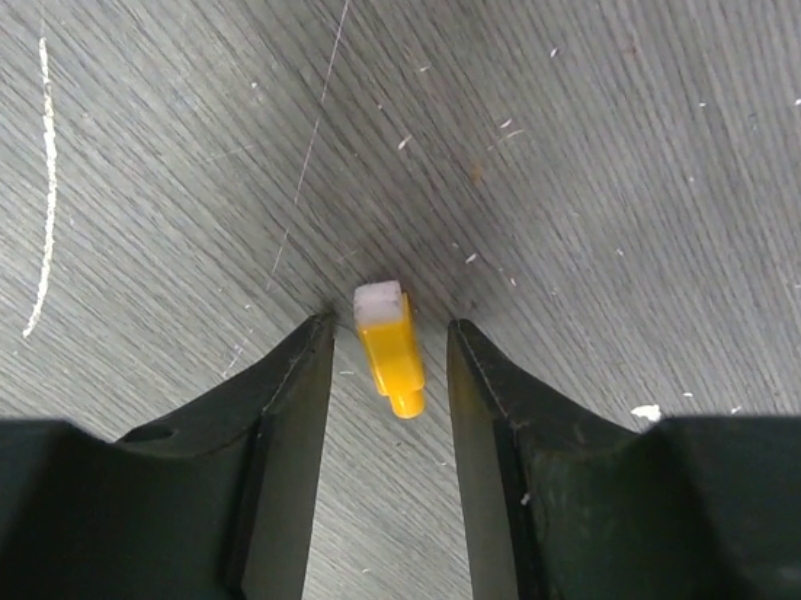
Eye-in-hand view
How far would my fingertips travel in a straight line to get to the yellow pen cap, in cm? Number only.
1.0

